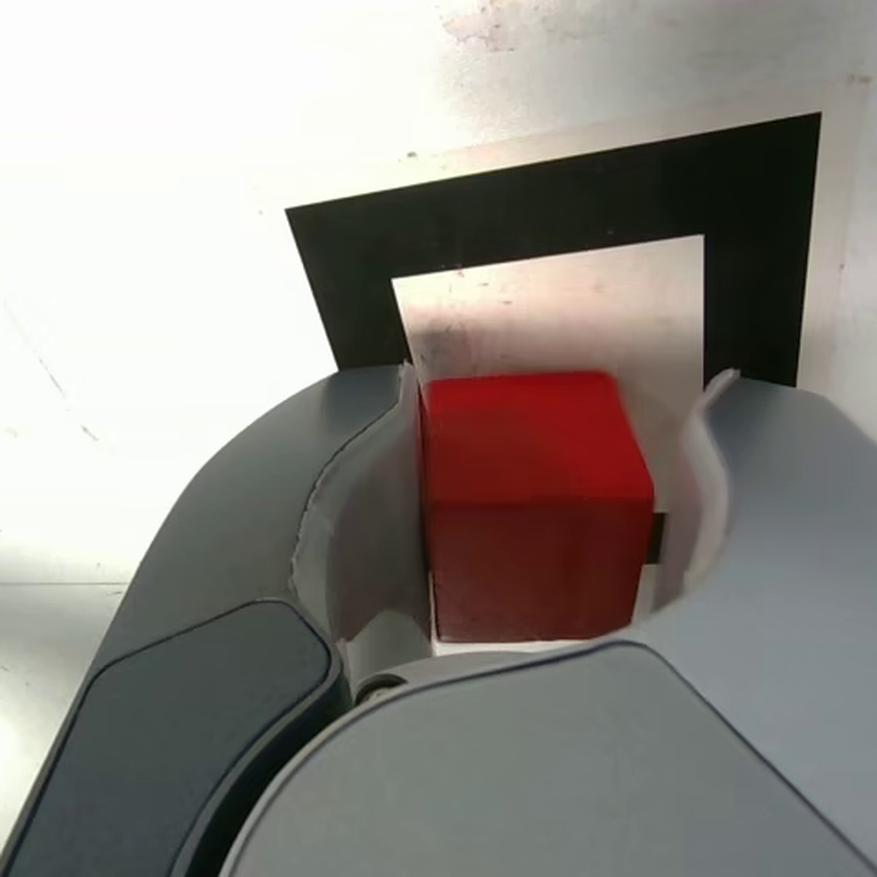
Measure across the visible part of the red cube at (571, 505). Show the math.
True span: about 3.9 cm
Edges: (426, 511), (652, 502)
Apparent span = sqrt((652 - 426)^2 + (511 - 502)^2) = 226 px
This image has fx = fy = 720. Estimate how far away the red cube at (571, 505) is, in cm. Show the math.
Depth = focal length * true span / apparent span = 720 * 3.9 / 226 = 12.4 cm
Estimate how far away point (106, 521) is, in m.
0.217
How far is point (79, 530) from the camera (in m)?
0.223
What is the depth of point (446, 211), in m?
0.139
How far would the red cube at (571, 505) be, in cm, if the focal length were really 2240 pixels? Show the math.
Depth = focal length * true span / apparent span = 2240 * 3.9 / 226 = 38.7 cm
